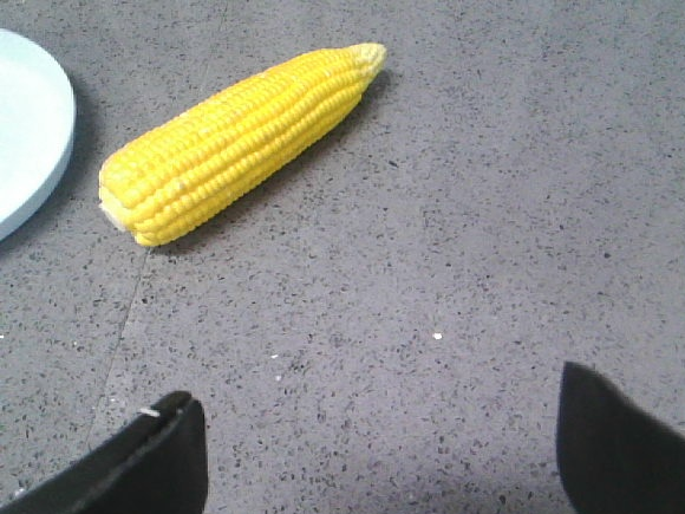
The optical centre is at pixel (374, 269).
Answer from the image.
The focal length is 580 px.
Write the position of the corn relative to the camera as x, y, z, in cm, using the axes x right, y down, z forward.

(-9.0, -4.6, 27.3)

